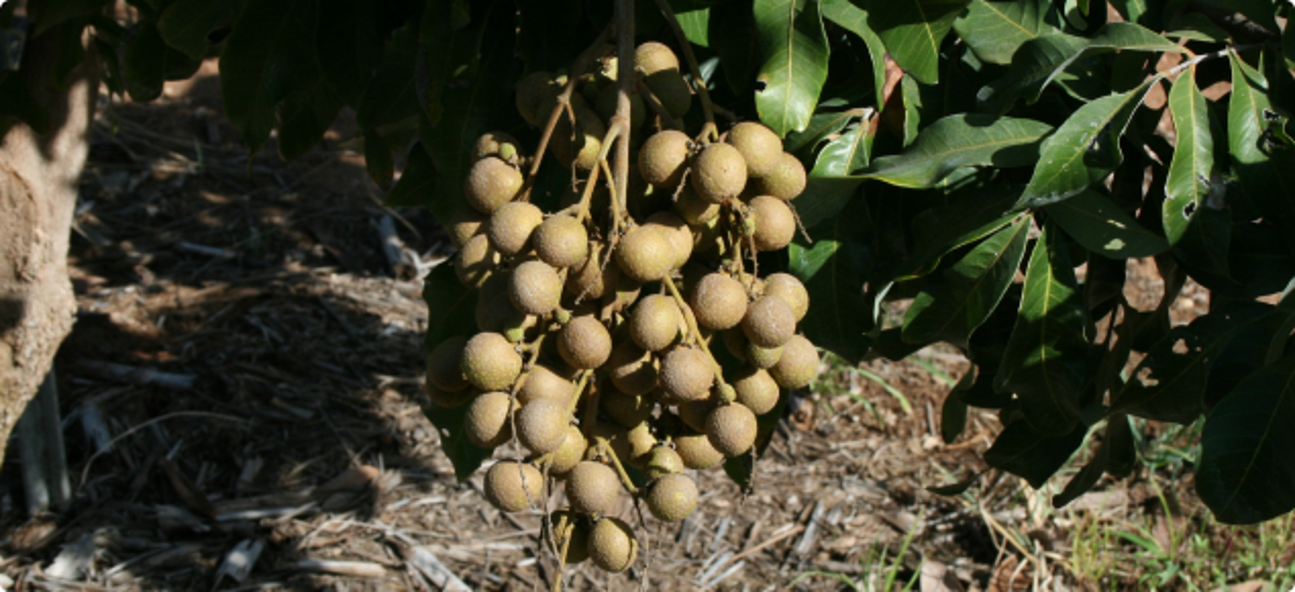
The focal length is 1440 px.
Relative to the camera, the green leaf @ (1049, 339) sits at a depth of 25 in.
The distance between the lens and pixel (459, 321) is 28 in.
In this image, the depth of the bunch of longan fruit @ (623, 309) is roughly 24 in.
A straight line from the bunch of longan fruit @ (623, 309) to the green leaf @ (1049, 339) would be 7 in long.
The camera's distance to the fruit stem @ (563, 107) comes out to 24 in.
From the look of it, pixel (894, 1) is 24 in from the camera.
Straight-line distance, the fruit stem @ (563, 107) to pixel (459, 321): 6 in.
